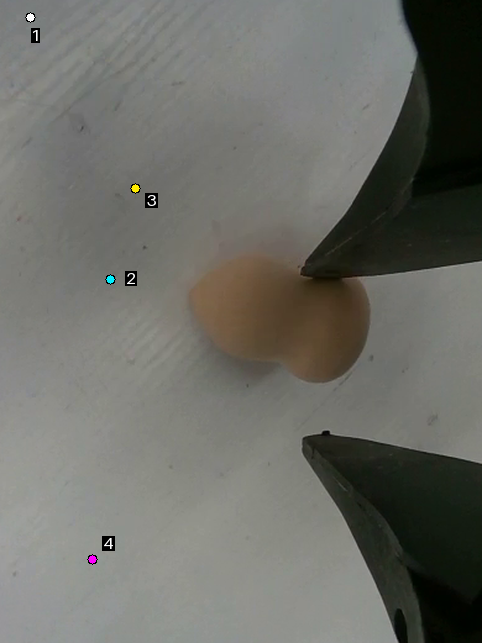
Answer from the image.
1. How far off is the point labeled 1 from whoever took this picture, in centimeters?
Approx. 13.1 cm.
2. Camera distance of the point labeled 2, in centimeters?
Approx. 15.5 cm.
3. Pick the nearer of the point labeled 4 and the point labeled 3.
The point labeled 3.
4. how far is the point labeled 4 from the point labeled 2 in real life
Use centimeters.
Approx. 10.5 cm.
